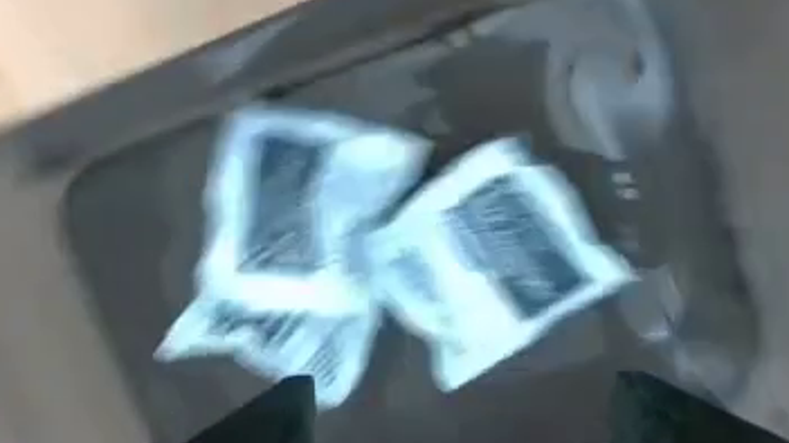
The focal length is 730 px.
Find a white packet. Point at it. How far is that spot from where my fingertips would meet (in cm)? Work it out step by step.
Where the fingertips would meet: at (462, 400), depth ~ 10.9 cm
White packet: at (488, 259), depth ~ 17.9 cm
Forward = object depth - fingertip depth = 17.9 - 10.9 = 7.0 cm
Right of the fingertips ~ 1.3 cm
Down from the fingertips ~ -2.3 cm
Distance = sqrt(forward**2 + right**2 + down**2) = sqrt(7.0**2 + 1.3**2 + (-2.3)**2) = 7.5 cm
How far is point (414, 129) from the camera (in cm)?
18.7
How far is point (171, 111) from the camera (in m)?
0.196
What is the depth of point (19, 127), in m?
0.205
